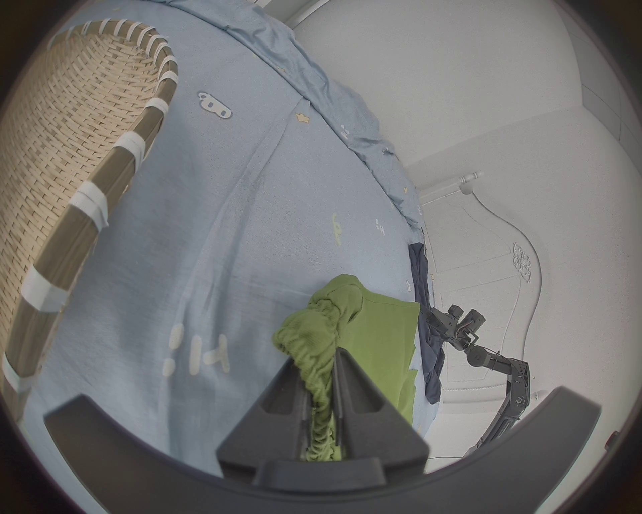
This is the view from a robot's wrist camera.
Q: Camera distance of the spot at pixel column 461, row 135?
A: The range from the camera to the spot at pixel column 461, row 135 is 109.4 centimetres.
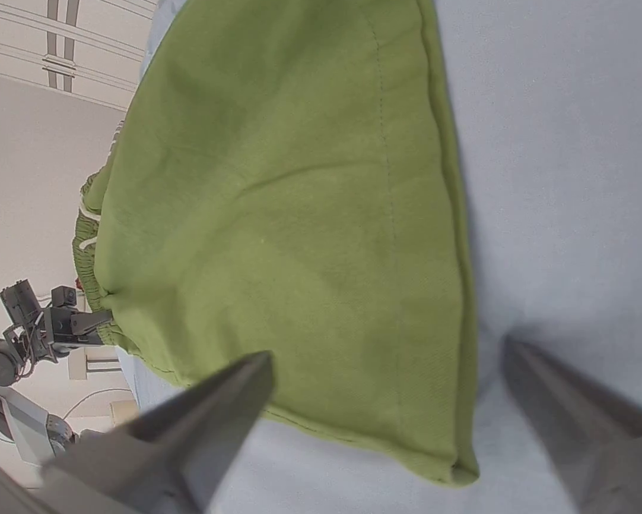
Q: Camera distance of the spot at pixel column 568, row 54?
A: The range from the camera to the spot at pixel column 568, row 54 is 5.3 centimetres.
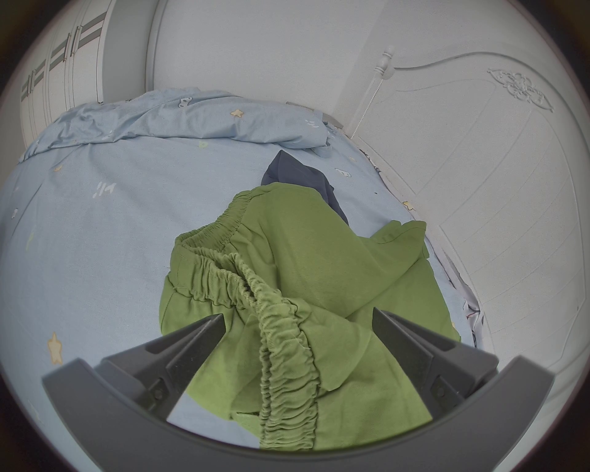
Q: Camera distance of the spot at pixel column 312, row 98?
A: The range from the camera to the spot at pixel column 312, row 98 is 104.0 centimetres.
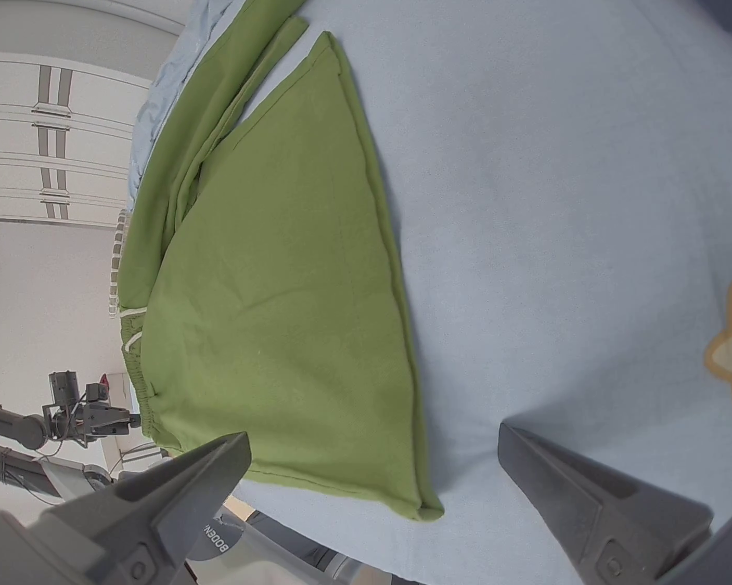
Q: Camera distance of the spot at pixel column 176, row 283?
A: The range from the camera to the spot at pixel column 176, row 283 is 22.6 centimetres.
